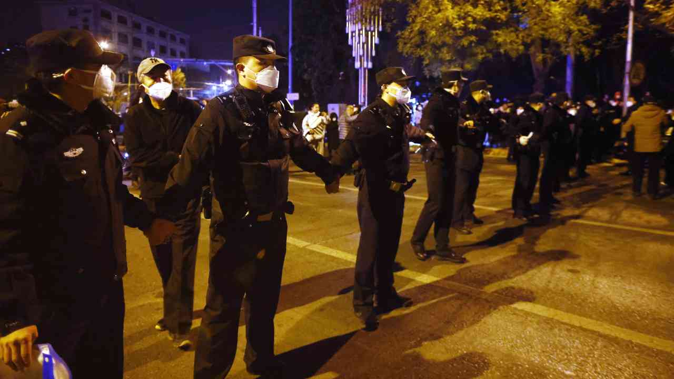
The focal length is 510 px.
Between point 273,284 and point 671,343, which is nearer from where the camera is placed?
point 273,284

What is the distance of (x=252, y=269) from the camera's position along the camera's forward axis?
10.4 ft

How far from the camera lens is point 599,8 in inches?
574

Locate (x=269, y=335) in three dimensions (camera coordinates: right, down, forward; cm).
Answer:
(-46, 98, 345)

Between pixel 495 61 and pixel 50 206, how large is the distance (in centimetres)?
3181

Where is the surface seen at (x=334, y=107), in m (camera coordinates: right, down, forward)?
(-0.13, -3.78, 23.61)

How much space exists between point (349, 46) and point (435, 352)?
112 ft

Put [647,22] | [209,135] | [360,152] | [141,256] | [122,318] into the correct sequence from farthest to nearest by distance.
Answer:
1. [647,22]
2. [141,256]
3. [360,152]
4. [209,135]
5. [122,318]

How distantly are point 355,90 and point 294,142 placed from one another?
118ft

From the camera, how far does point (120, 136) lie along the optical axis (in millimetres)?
31531

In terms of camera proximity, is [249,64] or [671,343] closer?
[249,64]

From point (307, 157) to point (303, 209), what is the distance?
5812 millimetres

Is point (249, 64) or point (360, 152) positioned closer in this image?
point (249, 64)

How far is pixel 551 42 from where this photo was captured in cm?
1922

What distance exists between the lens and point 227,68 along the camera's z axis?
62750 mm

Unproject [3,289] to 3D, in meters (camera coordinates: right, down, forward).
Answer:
(-1.27, 0.38, 1.95)

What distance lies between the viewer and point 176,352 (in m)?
3.93

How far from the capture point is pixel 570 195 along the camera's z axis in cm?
1123

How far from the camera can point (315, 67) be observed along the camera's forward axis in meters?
38.0

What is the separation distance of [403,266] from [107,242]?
4.22 meters

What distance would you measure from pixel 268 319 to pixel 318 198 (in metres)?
7.26

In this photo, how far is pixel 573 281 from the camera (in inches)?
219

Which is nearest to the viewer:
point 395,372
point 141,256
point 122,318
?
point 122,318
